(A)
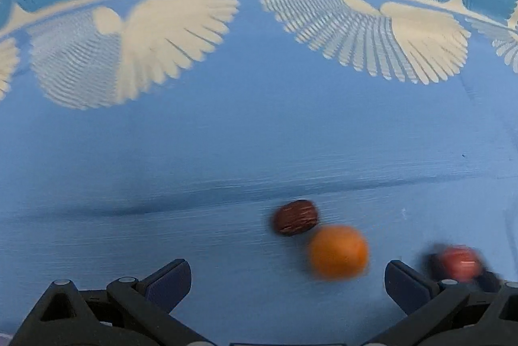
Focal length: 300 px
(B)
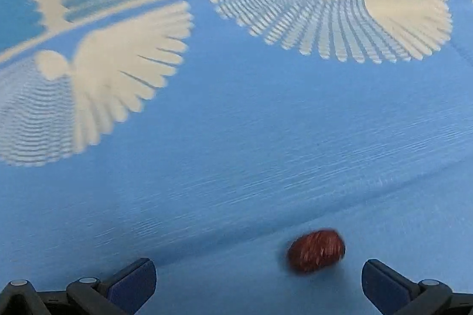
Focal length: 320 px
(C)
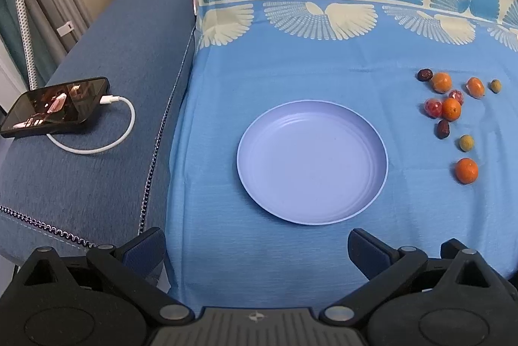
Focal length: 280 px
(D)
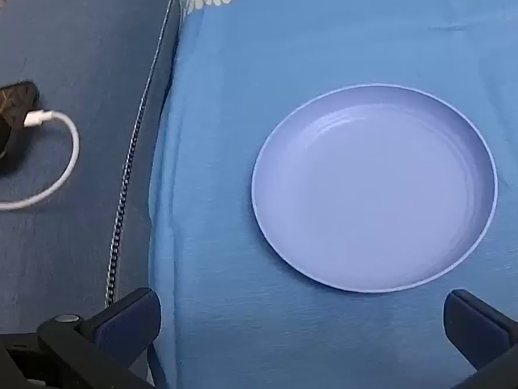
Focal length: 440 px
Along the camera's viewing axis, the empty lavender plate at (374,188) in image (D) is 36.0 centimeters out.
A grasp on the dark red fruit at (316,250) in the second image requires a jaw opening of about 2.2 centimeters.
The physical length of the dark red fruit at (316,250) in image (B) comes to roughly 3.4 centimeters.
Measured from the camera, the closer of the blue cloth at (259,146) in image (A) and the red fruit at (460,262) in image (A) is the red fruit.
